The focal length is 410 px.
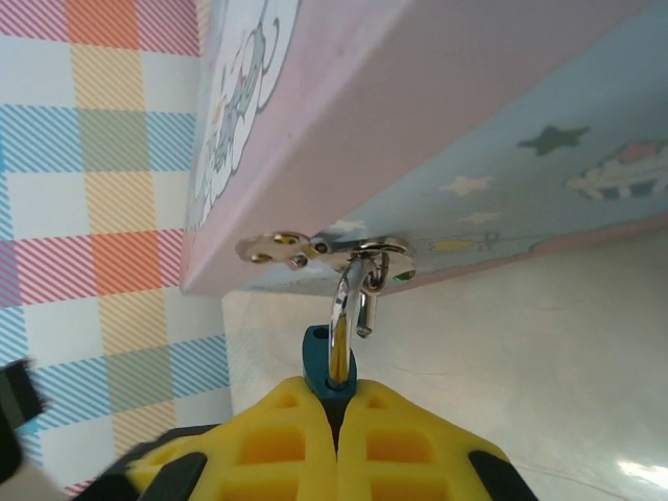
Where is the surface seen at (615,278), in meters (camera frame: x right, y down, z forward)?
(0.077, 0.007, 0.110)

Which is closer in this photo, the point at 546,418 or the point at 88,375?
the point at 546,418

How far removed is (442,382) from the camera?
177 millimetres

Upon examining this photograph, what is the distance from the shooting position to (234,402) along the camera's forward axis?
0.578 meters

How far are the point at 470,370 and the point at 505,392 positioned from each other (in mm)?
17

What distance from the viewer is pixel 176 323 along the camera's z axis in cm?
62.9

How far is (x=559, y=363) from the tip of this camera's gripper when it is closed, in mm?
78

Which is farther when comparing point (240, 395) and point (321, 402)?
point (240, 395)

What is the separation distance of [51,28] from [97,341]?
1.419 feet

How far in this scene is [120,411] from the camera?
597 mm

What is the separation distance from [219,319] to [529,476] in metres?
0.575

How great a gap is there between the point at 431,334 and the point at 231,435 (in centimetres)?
12.7

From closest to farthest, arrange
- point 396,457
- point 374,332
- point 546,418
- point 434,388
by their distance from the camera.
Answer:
point 396,457, point 546,418, point 434,388, point 374,332

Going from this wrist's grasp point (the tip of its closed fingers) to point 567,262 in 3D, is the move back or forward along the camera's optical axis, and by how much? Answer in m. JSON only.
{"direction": "forward", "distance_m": 0.028}

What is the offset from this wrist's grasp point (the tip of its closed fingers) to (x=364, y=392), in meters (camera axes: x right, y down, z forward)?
(0.006, -0.006, -0.008)

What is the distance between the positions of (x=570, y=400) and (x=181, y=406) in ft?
2.055

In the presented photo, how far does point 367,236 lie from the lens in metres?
0.079

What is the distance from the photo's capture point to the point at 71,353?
56.6 centimetres

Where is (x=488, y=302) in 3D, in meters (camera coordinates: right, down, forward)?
(0.058, 0.018, 0.149)

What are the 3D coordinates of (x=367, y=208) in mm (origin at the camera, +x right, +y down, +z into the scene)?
(6, -7, 65)

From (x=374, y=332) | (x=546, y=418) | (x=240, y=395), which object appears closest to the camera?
(x=546, y=418)

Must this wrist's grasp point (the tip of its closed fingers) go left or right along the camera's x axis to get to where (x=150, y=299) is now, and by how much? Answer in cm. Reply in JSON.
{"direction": "left", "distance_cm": 26.9}

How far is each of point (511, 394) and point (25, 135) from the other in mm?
643

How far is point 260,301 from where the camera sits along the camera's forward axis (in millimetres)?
415

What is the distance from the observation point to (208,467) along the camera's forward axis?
0.061 meters

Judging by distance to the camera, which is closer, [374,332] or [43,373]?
[374,332]

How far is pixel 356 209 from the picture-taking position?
0.066 m
